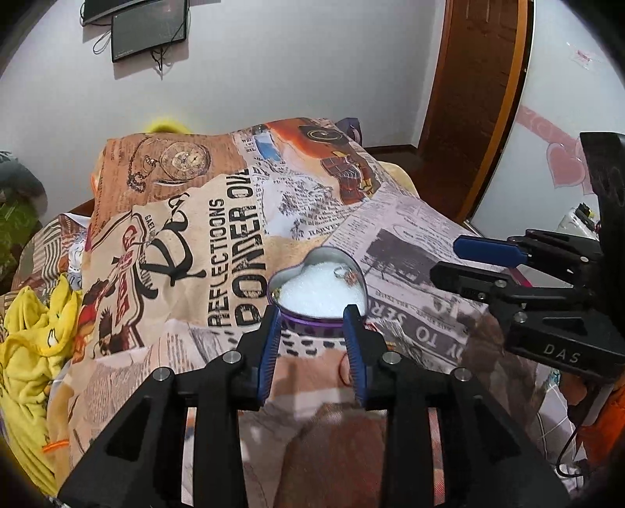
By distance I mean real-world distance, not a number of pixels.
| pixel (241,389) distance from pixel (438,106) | 224.6 cm |
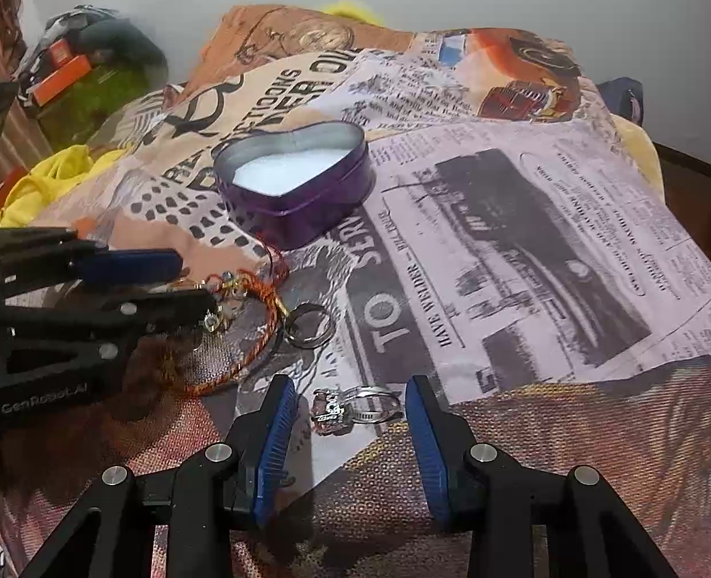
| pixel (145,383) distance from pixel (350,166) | 15.4 cm |
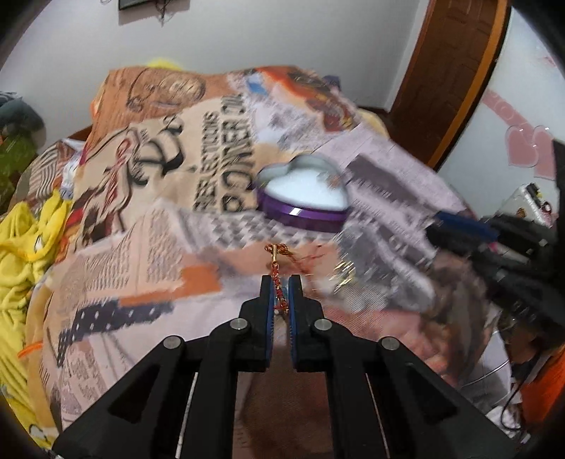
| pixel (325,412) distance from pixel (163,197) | 22.0 cm |
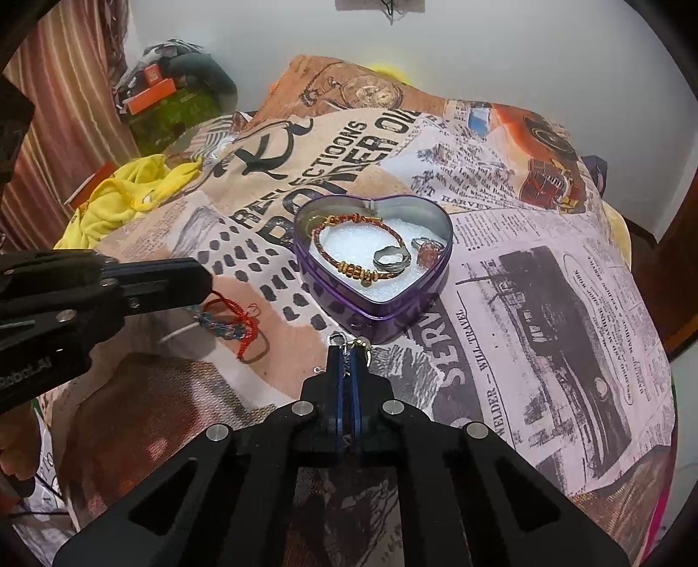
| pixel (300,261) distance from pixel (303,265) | 0.4 cm |
